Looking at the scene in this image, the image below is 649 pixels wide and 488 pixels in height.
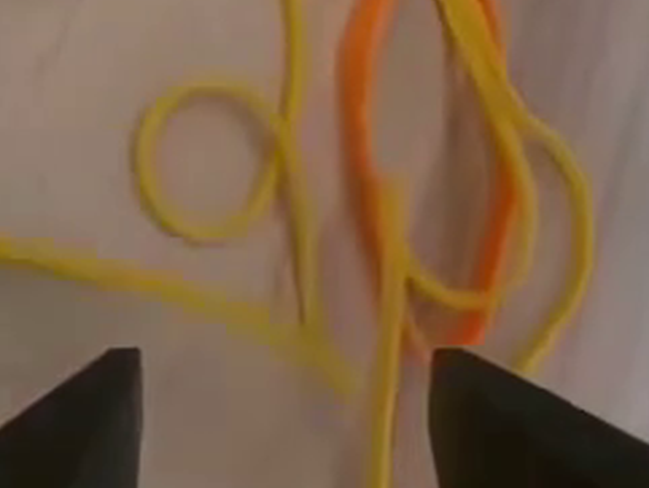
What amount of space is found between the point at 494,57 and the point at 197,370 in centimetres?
7.9

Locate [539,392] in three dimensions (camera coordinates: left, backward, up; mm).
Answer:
(-22, -96, -16)

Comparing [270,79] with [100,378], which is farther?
[270,79]

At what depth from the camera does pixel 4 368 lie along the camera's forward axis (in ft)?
0.353

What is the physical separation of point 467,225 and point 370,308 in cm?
2.8

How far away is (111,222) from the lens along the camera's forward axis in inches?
4.60

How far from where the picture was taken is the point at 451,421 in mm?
103

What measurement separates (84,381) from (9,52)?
4.4 cm

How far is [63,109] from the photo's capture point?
112mm

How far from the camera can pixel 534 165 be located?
0.175 metres

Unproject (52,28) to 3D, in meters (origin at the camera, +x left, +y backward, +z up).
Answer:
(0.035, -0.110, 0.028)

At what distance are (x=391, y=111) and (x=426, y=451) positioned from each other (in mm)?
59

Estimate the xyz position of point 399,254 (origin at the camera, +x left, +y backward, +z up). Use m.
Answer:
(-0.012, -0.149, -0.002)

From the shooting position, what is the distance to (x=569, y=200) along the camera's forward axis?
0.182 meters

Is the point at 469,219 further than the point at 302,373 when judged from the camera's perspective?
Yes

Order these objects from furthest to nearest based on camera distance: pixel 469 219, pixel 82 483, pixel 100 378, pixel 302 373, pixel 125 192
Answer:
pixel 469 219 → pixel 302 373 → pixel 125 192 → pixel 100 378 → pixel 82 483

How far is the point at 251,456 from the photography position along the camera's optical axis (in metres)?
0.133

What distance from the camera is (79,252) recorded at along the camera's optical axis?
11.4cm

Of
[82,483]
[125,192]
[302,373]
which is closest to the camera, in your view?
[82,483]

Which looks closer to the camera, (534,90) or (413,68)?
(413,68)

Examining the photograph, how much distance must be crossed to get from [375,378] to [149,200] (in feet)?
0.170

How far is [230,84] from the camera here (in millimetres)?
129

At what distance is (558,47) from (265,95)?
0.240 feet
